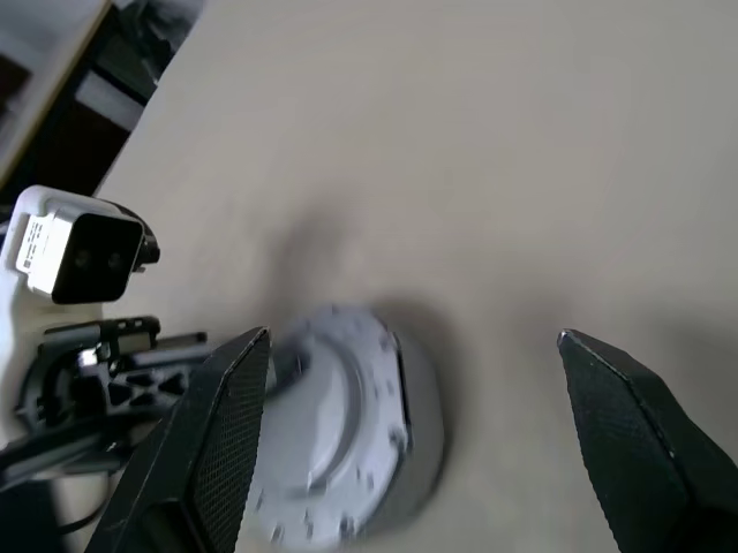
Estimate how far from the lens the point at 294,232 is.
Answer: Approx. 28.3 cm.
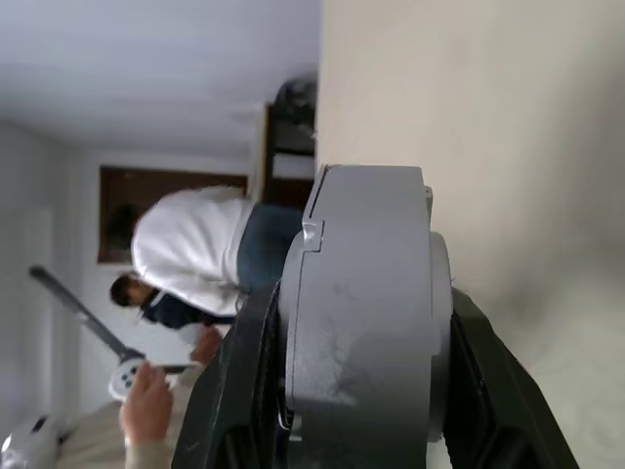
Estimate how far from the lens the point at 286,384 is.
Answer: Approx. 6.7 cm.
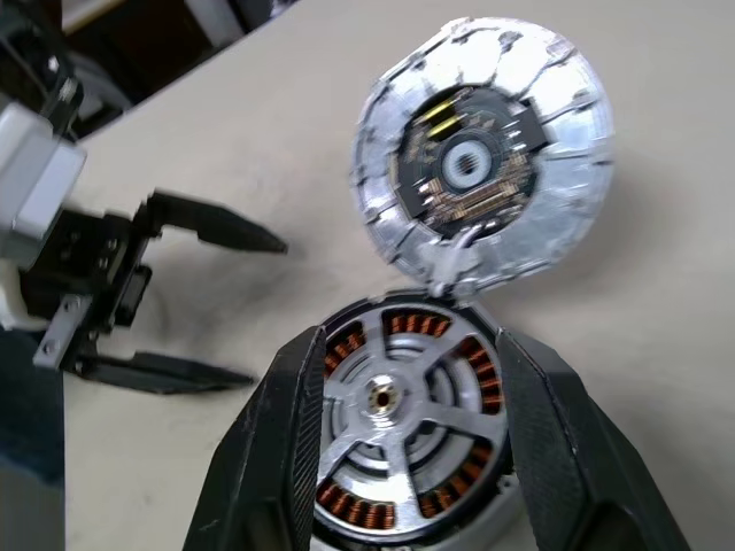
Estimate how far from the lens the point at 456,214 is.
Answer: Approx. 15.7 cm.
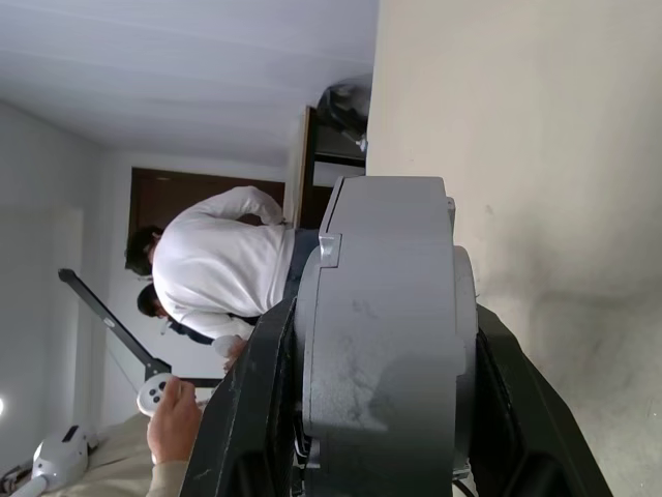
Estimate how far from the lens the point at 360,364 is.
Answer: Approx. 6.7 cm.
